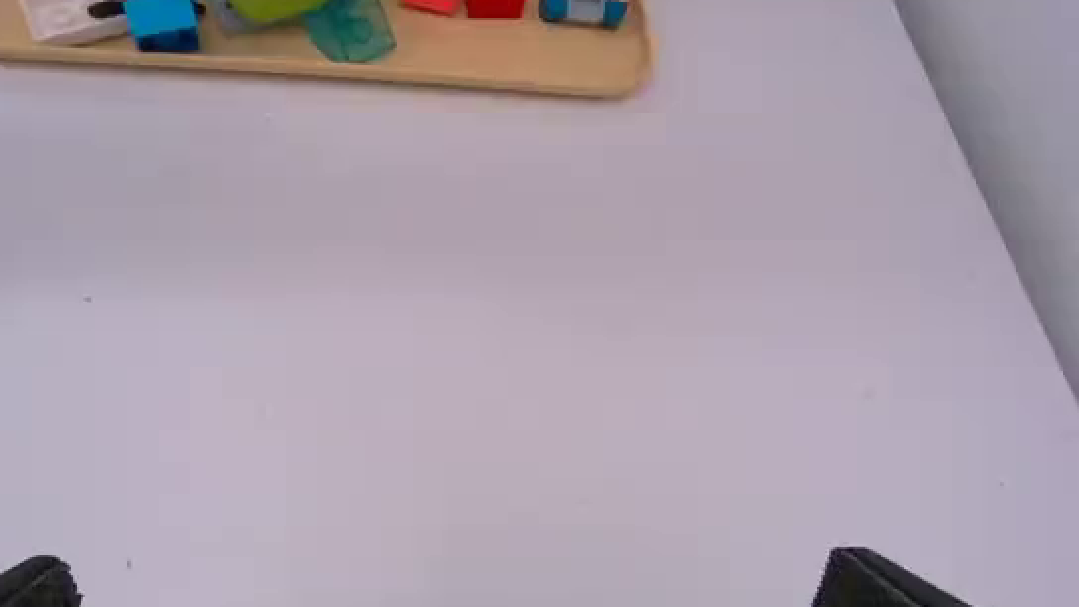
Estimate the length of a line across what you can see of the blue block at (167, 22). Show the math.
Physical size ≈ 3.2 cm
Edge pixels: (131, 28), (197, 18)
Apparent size = sqrt((197 - 131)^2 + (28 - 18)^2) = 67 px
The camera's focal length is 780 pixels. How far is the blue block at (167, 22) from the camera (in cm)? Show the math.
Depth = focal length * physical size / apparent size = 780 * 3.2 / 67 = 37.3 cm
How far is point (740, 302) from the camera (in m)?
0.38
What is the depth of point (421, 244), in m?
0.37
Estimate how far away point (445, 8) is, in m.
0.43
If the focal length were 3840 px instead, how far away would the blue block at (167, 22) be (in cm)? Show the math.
Depth = focal length * physical size / apparent size = 3840 * 3.2 / 67 = 183.4 cm
